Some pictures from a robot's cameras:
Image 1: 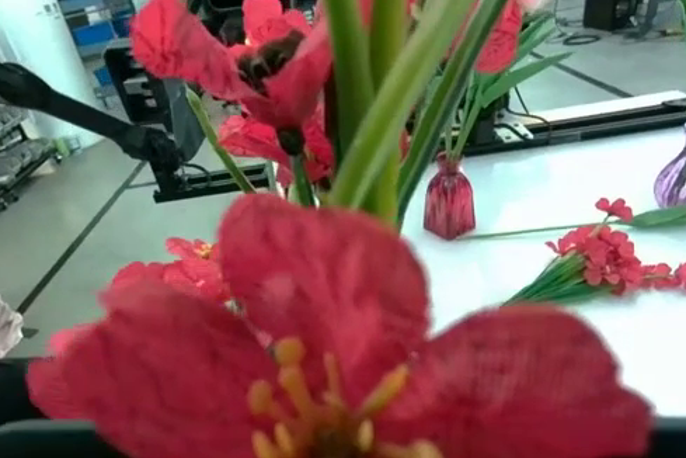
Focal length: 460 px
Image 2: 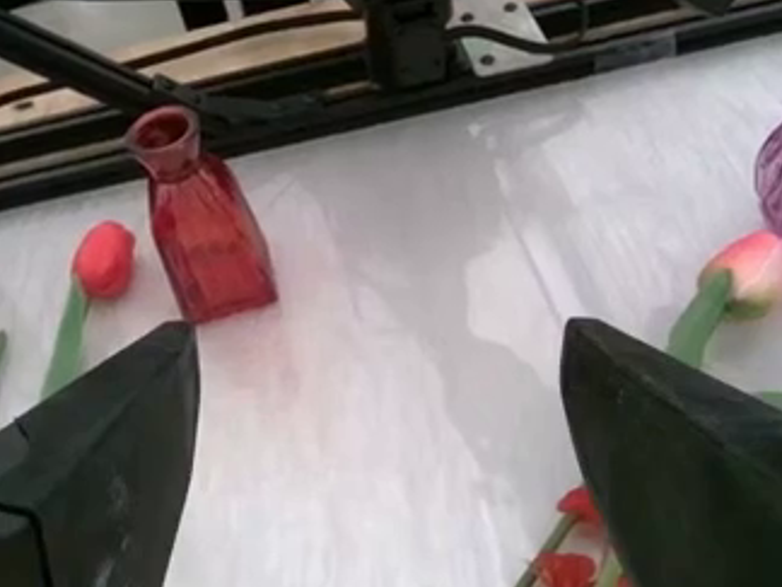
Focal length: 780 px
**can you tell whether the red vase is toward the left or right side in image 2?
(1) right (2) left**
2

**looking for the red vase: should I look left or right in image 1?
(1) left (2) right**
2

